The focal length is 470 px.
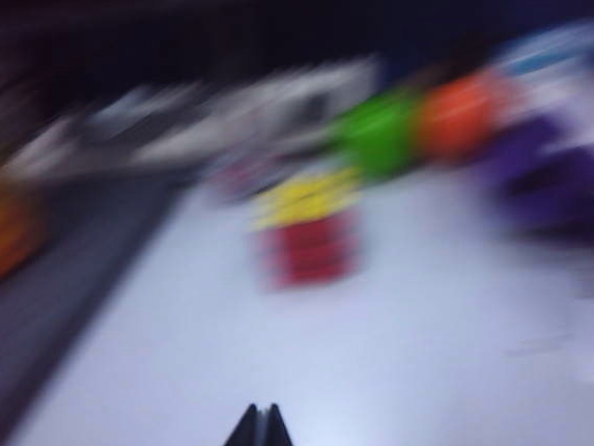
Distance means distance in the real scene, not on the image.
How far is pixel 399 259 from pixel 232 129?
0.198 meters

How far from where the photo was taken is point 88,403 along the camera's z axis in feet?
0.965

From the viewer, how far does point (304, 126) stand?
0.509m

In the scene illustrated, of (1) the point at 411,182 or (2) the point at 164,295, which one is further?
(1) the point at 411,182

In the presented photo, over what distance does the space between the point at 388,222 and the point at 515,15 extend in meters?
0.361

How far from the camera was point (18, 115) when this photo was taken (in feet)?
2.152

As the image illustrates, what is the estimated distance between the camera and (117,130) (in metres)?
0.591

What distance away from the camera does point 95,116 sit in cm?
62.4

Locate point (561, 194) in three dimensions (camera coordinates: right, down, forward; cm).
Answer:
(17.5, -1.9, 31.0)

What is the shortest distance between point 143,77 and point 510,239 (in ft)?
1.845

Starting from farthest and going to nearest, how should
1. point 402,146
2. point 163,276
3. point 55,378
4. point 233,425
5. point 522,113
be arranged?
point 402,146
point 163,276
point 522,113
point 55,378
point 233,425

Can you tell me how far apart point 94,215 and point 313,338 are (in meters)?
0.270

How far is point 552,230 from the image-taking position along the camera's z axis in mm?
346

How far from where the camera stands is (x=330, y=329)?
0.309m

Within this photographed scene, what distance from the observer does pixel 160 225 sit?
467mm

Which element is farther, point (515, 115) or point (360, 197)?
point (360, 197)

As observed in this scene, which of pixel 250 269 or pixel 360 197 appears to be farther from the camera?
pixel 360 197

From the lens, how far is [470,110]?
0.415 m

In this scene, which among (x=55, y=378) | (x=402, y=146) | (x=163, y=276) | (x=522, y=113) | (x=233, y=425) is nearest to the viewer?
(x=233, y=425)

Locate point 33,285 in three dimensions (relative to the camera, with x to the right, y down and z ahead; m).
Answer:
(-0.207, 0.049, 0.376)

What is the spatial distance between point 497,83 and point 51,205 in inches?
18.26

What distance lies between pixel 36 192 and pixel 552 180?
0.506 meters

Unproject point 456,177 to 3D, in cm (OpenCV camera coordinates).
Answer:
(15.0, -4.2, 44.1)
